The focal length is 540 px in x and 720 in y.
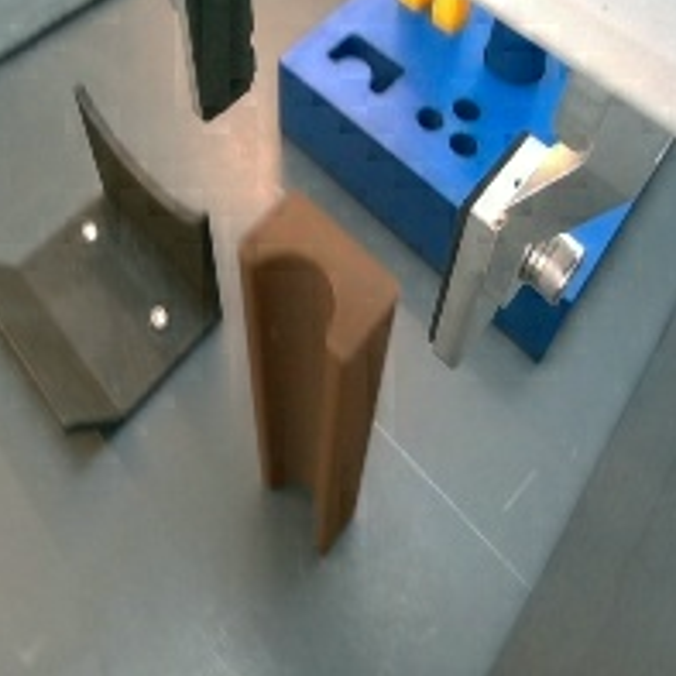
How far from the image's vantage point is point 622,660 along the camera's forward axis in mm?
231

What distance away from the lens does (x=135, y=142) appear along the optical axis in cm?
39.9

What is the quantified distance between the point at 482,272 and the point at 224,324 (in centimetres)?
23.7

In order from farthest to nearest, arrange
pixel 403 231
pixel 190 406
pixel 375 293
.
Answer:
pixel 403 231 → pixel 190 406 → pixel 375 293

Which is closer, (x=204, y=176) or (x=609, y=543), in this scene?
(x=609, y=543)

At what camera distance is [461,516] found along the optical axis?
298 mm

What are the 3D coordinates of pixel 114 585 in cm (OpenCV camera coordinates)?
(-11.4, 9.4, 27.0)

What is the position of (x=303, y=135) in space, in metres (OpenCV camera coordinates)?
(-0.026, -0.114, 0.394)

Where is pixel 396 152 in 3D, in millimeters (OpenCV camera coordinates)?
(37, -88, 338)

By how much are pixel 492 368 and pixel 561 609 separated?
0.364 feet

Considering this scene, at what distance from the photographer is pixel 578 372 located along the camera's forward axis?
340mm

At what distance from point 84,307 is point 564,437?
297mm

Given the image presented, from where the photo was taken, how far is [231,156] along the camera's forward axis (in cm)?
39.9

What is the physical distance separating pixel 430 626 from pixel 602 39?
23.9cm

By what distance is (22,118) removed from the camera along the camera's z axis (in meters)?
0.404

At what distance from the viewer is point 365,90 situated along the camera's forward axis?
0.361m

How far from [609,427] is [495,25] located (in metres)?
0.210

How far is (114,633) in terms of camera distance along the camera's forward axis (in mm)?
261

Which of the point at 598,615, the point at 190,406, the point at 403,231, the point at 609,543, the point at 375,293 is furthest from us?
the point at 403,231

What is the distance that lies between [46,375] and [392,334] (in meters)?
0.203

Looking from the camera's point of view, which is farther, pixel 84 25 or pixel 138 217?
pixel 84 25

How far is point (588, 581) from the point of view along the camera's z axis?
26.3 centimetres

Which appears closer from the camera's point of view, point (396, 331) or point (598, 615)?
point (598, 615)
